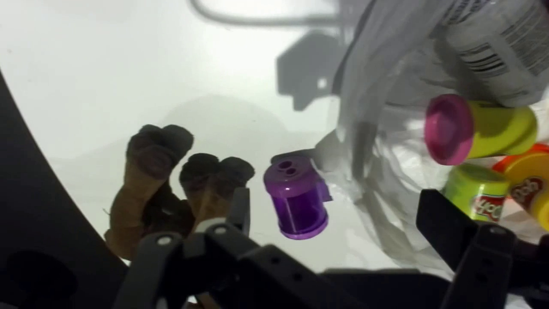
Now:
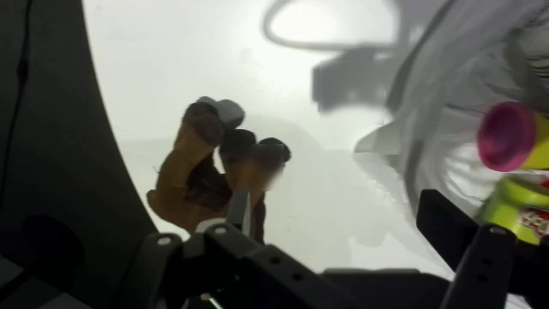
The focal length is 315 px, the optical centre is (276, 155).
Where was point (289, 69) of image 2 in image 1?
[227, 89]
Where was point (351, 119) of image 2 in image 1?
[299, 130]
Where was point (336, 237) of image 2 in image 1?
[307, 244]
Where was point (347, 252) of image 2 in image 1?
[321, 256]
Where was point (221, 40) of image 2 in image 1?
[152, 69]
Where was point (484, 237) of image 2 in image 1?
on the gripper
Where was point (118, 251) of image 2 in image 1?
[111, 274]
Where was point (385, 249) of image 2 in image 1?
[357, 248]
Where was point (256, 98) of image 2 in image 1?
[200, 122]
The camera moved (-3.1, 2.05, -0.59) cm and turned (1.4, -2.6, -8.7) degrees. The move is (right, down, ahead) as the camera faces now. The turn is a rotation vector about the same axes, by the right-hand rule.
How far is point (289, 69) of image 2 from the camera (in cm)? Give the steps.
Match in image 1: (227, 89)
Lens distortion: small
Corrected for the turn = (227, 89) rotated by (-1.4, 2.6, 8.7) degrees = (252, 92)
Shift in x = 252 − 289 = -37 px
Pixels from centre = 252 − 276 = -24 px
Depth = (focal length × move right − pixels from centre × move ahead) ÷ shift = (315 × (-3.1) − (-24) × (-0.59)) ÷ (-37) = (-976.5 − 14.16) ÷ (-37) = -990.66 ÷ (-37) = 26.8 cm
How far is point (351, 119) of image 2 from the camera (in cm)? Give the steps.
Match in image 1: (299, 130)
Lens distortion: small
Corrected for the turn = (299, 130) rotated by (-1.4, 2.6, 8.7) degrees = (316, 142)
Shift in x = 316 − 351 = -35 px
Pixels from centre = 316 − 276 = 40 px
Depth = (focal length × move right − pixels from centre × move ahead) ÷ shift = (315 × (-3.1) − 40 × (-0.59)) ÷ (-35) = (-976.5 − (-23.6)) ÷ (-35) = -952.9 ÷ (-35) = 27.2 cm
